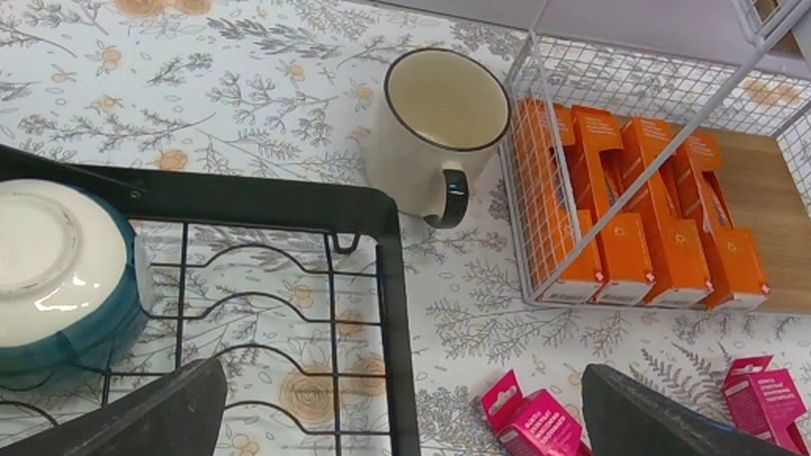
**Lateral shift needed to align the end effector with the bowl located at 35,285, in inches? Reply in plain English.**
The left/right gap between the gripper fingers and the bowl located at 35,285 measures 6.8 inches to the left.

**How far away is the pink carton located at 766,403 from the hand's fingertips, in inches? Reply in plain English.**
The distance from the fingertips to the pink carton located at 766,403 is 15.0 inches.

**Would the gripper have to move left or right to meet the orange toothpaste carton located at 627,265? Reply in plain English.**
Measured against the claw, the orange toothpaste carton located at 627,265 lies right.

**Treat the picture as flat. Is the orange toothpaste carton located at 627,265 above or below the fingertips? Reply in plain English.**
The orange toothpaste carton located at 627,265 appears above the fingertips in the picture.

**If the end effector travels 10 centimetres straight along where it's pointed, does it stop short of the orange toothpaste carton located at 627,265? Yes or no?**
yes

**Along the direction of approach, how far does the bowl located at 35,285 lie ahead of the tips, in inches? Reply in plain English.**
Measured along the approach axis, the fingertips are short of the bowl located at 35,285 by 4.2 inches.

